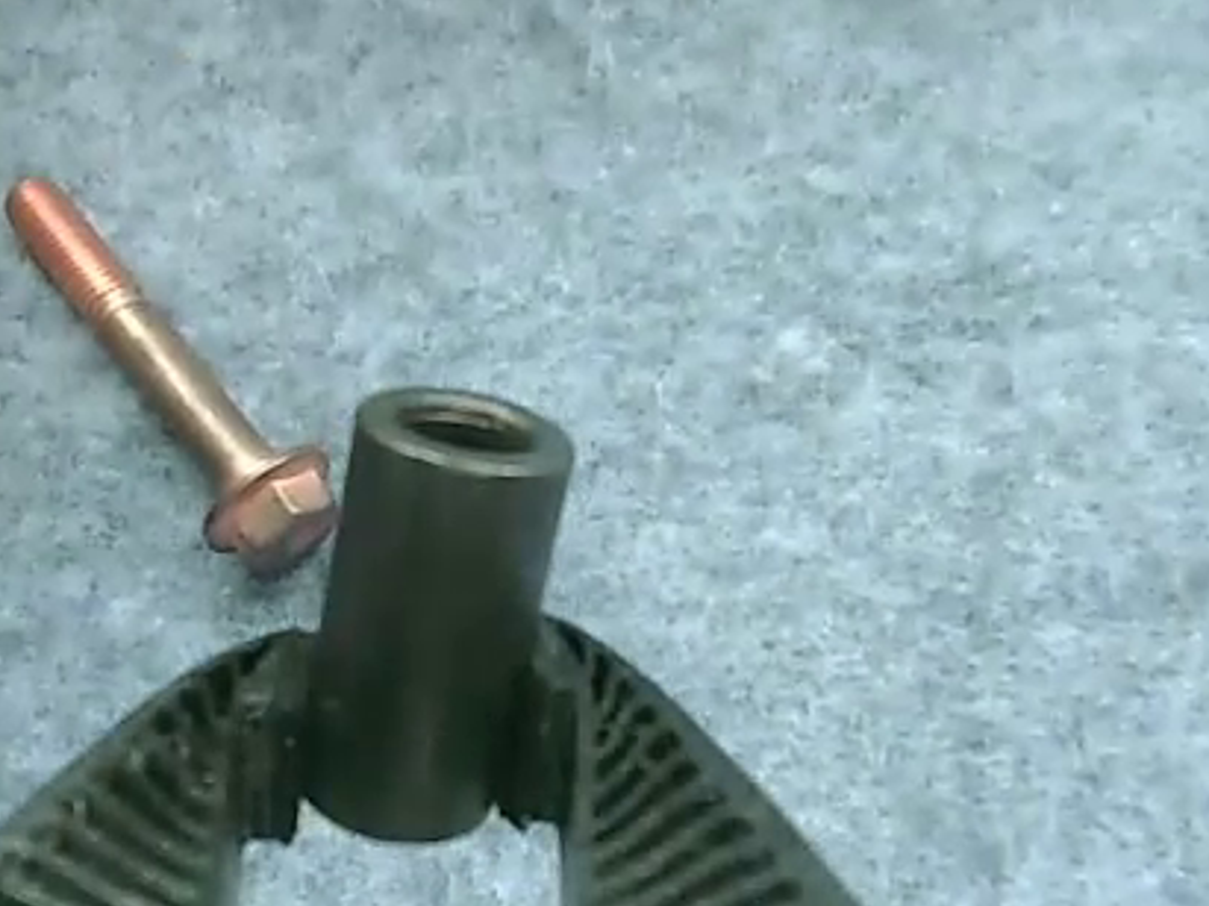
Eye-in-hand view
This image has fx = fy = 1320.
<question>the sleeve, width
I need it in meters. Format: JSON</question>
<answer>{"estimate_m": 0.02}</answer>
<question>What's the span of the sleeve along its longest direction in meters? Format: JSON</question>
<answer>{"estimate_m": 0.04}</answer>
<question>Determine the distance from the sleeve located at x=433, y=616 to the lone bolt located at x=163, y=380. I need it in meters. Format: JSON</question>
<answer>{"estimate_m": 0.10}</answer>
<question>Identify the one closer to the camera: the sleeve or the lone bolt. Format: JSON</question>
<answer>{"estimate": "sleeve"}</answer>
